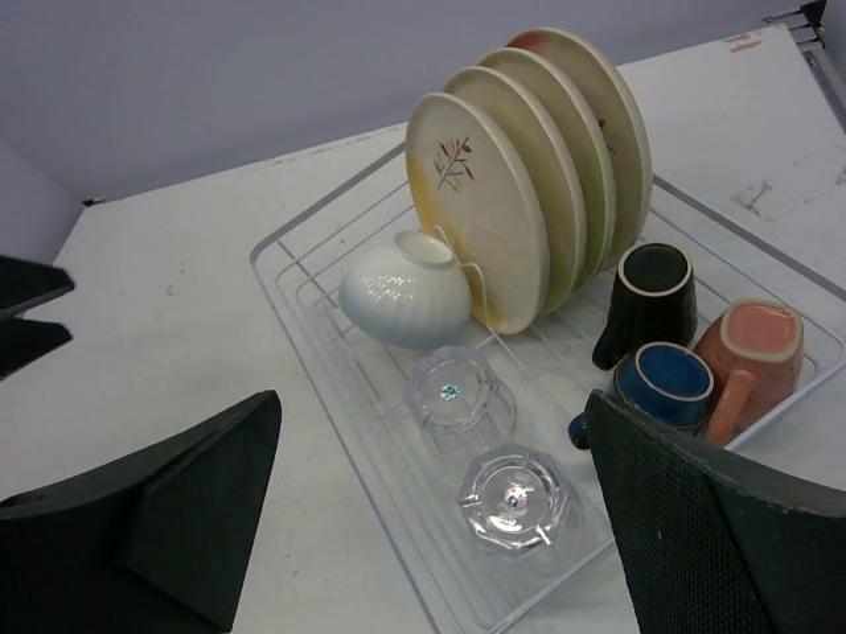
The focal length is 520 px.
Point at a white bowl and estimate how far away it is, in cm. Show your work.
Pixel: (403, 293)
Edge pixels: (347, 274), (469, 304)
Apparent size = √((469 − 347)² + (304 − 274)²) = 126 px
Actual size ≈ 10.7 cm
Depth = focal length × actual size / apparent size = 520 × 10.7 / 126 = 44.2 cm
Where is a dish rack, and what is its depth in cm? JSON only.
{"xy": [357, 375], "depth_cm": 53.0}
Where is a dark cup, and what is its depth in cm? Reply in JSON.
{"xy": [653, 296], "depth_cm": 36.0}
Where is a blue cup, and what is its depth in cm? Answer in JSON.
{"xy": [665, 379], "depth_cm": 33.0}
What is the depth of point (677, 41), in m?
0.64
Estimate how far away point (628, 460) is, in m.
0.12
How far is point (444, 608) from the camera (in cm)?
38.9
